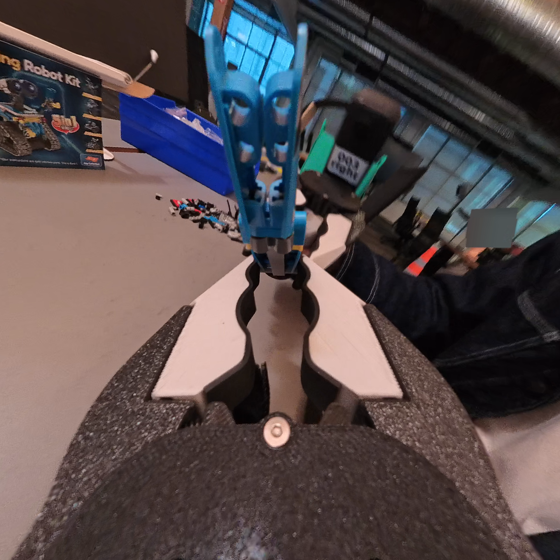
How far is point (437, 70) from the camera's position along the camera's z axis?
376.6 cm

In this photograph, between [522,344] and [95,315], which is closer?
[95,315]

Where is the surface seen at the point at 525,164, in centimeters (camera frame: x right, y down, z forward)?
(497.8, -234.8, 477.1)

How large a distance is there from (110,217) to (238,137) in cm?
32.6

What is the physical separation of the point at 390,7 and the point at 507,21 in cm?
203.3

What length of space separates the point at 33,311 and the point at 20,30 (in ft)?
1.038

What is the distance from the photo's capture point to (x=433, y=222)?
11.330 ft

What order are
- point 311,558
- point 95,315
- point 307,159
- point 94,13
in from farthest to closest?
point 307,159, point 94,13, point 95,315, point 311,558

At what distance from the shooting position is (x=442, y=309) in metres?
0.376

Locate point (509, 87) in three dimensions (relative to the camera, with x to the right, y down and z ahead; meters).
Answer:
(3.426, -2.881, 3.513)

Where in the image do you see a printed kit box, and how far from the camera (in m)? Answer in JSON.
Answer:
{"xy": [48, 115], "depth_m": 0.306}

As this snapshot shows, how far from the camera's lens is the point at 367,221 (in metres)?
1.060

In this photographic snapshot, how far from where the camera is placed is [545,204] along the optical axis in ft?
15.055

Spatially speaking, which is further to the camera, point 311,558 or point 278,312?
point 278,312

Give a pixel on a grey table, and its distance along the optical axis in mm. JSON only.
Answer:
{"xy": [91, 288], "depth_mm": 219}

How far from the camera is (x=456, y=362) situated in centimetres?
32.2

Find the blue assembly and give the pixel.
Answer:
(266,169)

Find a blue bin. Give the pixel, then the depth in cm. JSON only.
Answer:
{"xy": [169, 142], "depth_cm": 51.8}

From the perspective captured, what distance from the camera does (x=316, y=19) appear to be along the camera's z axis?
429.4 cm

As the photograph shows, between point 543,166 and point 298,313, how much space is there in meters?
6.441

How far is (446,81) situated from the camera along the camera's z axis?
3.854 m
